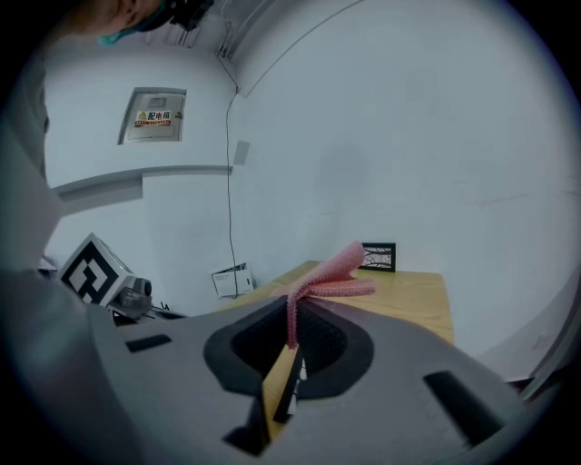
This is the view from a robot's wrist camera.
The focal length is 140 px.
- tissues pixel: Not in view.
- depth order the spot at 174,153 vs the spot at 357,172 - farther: The spot at 174,153.
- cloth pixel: 335,275
